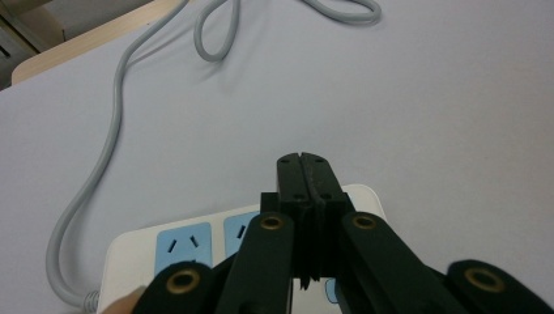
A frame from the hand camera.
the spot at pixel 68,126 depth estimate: 281 millimetres.
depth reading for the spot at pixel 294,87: 255 millimetres.
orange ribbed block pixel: No orange ribbed block in view.
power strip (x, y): 186,247
